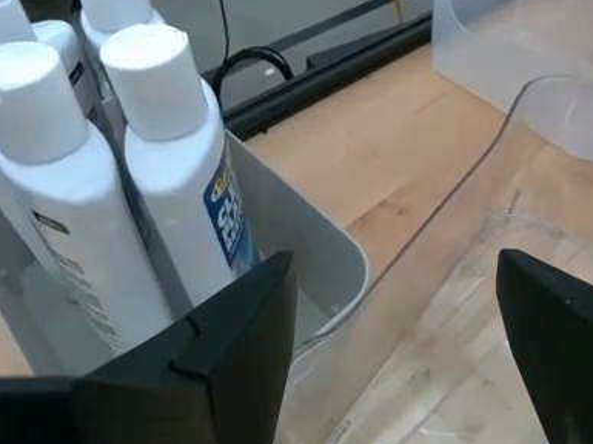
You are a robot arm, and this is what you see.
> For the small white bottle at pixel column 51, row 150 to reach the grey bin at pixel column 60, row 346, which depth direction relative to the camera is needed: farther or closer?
farther
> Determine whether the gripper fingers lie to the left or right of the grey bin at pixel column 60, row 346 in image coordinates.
right
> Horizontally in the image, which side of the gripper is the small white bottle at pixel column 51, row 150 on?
left
